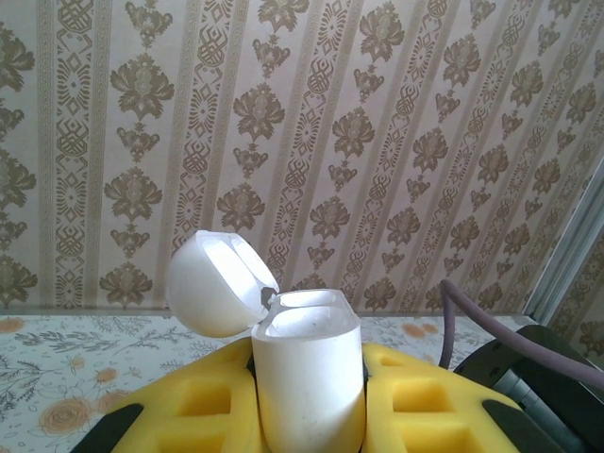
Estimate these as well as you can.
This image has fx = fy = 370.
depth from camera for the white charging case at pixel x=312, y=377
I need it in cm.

6.7 cm

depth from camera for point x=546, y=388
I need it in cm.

16.7 cm

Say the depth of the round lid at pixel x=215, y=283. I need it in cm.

7.0 cm

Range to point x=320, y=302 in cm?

9.5 cm

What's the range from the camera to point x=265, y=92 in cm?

47.5 cm

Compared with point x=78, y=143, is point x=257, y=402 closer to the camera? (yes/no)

yes

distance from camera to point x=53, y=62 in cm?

39.4 cm

